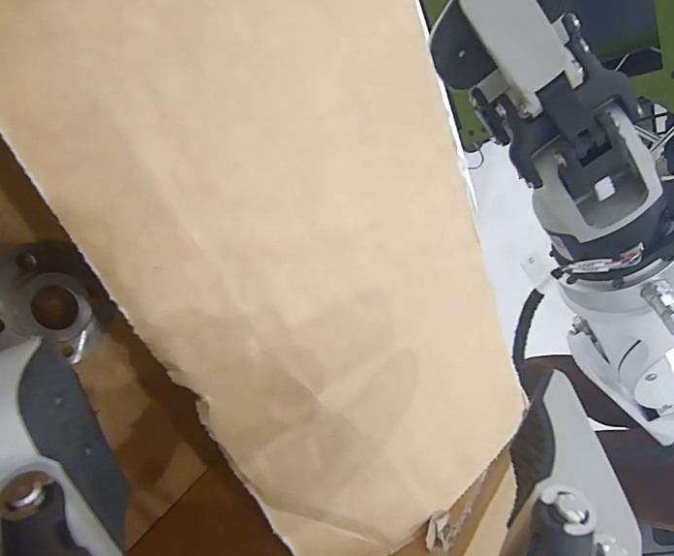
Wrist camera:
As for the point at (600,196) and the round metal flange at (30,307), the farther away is the point at (600,196).
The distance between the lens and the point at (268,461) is 5.4 inches.
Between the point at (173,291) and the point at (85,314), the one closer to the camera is the point at (173,291).
